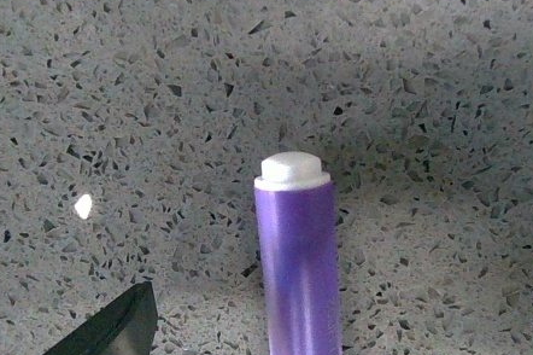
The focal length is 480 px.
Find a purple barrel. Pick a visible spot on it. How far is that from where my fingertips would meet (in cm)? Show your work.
Where the fingertips would meet: pixel (341, 303), depth ~ 10.2 cm
Purple barrel: pixel (302, 327), depth ~ 9.9 cm
Forward = object depth - fingertip depth = 9.9 - 10.2 = -0.3 cm
Right of the fingertips ~ -0.8 cm
Down from the fingertips ~ 0.4 cm
Distance = sqrt(forward**2 + right**2 + down**2) = sqrt((-0.3)**2 + (-0.8)**2 + 0.4**2) = 0.9 cm
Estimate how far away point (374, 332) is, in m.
0.109
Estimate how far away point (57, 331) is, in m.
0.114
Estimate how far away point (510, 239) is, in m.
0.102
